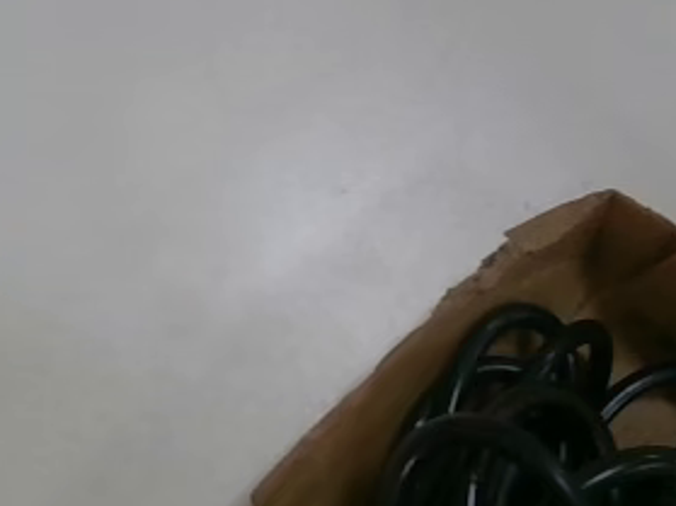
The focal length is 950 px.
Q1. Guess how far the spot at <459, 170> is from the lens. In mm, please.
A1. Around 287 mm.

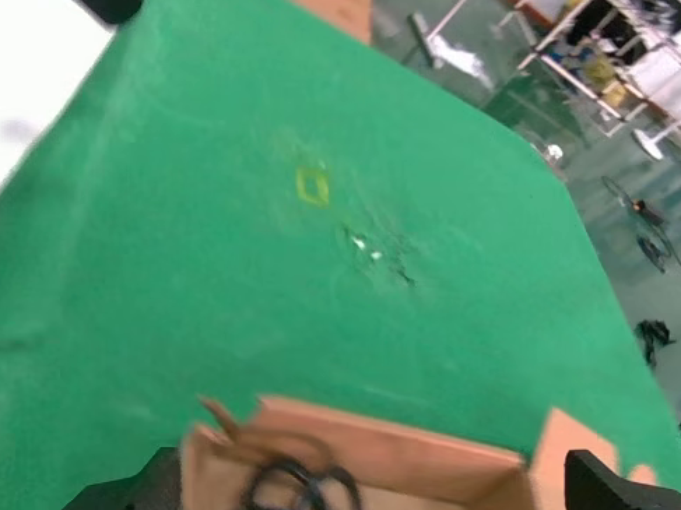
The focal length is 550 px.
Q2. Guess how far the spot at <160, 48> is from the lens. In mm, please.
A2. Around 438 mm.

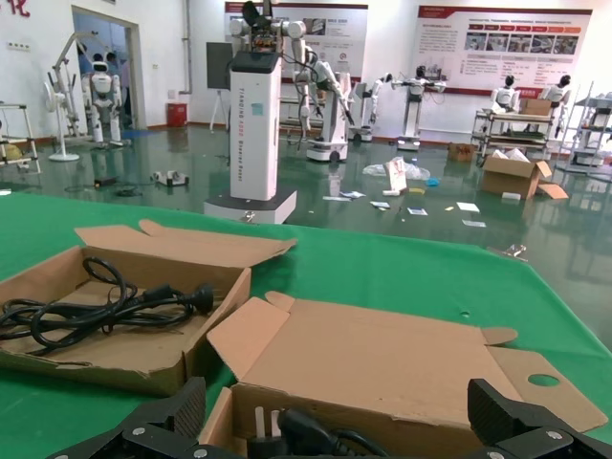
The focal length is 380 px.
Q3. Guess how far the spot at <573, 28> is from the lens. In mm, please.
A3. Around 5610 mm.

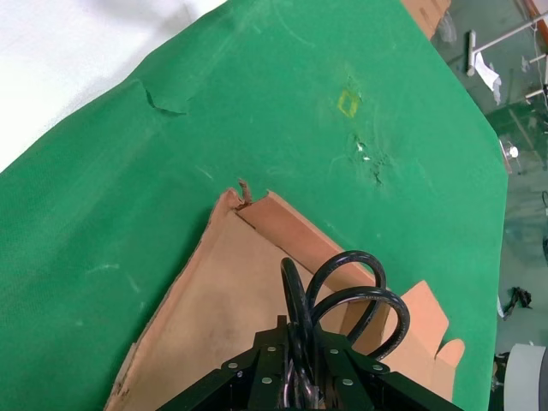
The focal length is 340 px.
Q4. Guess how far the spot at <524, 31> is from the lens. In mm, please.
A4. Around 3889 mm.

